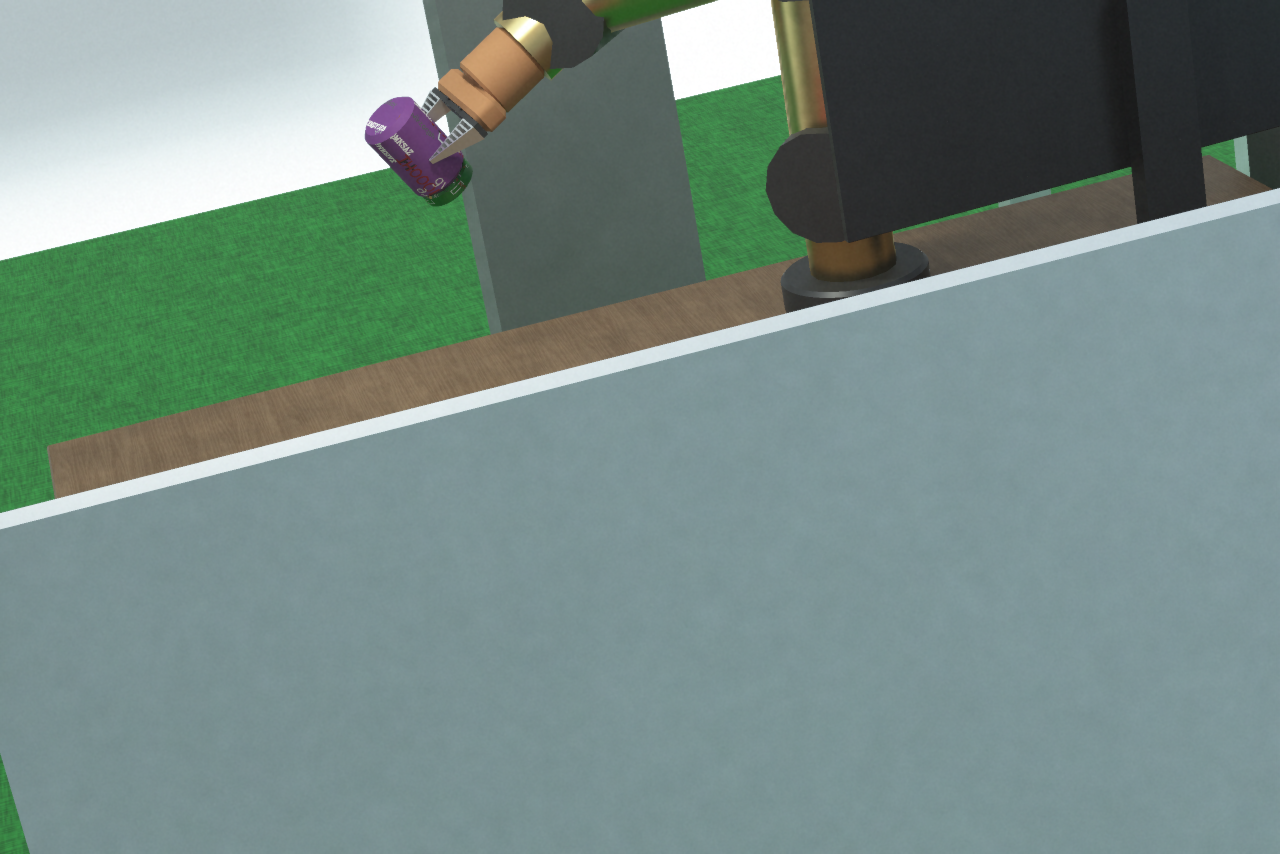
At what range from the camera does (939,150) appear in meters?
2.30

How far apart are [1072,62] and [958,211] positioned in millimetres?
157

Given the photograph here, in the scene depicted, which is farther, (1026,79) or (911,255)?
(911,255)

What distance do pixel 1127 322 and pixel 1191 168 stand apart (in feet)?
3.43

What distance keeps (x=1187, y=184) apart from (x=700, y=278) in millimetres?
1162

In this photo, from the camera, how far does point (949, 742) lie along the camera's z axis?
1.40m

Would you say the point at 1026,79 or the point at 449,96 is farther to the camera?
the point at 449,96

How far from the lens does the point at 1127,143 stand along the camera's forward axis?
2.35 m

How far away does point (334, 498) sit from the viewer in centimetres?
127.3

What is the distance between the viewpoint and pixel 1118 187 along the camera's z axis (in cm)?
270.7

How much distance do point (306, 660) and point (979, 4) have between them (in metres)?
1.17

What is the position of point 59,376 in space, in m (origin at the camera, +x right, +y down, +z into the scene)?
(-1.156, -0.101, 5.456)

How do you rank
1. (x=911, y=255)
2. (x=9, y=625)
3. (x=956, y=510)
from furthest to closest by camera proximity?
1. (x=911, y=255)
2. (x=956, y=510)
3. (x=9, y=625)

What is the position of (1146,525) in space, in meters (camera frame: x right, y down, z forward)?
(0.257, 0.050, 1.388)

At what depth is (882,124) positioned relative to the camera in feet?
7.48

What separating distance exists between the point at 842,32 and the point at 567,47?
0.42 metres

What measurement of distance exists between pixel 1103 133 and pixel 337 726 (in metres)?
1.23

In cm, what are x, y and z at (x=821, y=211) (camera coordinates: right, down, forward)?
(16.2, -19.3, 244.8)

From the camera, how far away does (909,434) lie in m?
1.34

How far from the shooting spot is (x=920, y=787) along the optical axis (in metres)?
1.41

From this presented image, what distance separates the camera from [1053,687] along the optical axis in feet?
4.61

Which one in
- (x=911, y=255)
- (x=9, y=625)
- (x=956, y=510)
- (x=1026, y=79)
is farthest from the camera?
(x=911, y=255)
